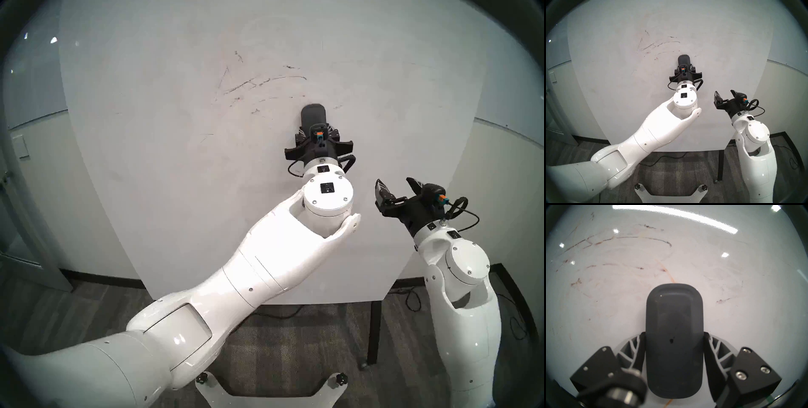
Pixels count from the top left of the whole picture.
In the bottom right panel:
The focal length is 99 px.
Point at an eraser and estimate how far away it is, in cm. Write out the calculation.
Pixel: (674, 332)
Opposite edges: (645, 340), (703, 341)
Size in the image = √((703 - 645)² + (341 - 340)²) = 58 px
Actual size ≈ 5.8 cm
Distance = focal length × actual size / size in the image = 99 × 5.8 / 58 = 9.9 cm
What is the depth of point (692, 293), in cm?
9.6
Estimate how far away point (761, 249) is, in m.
0.15
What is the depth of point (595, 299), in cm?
11.4
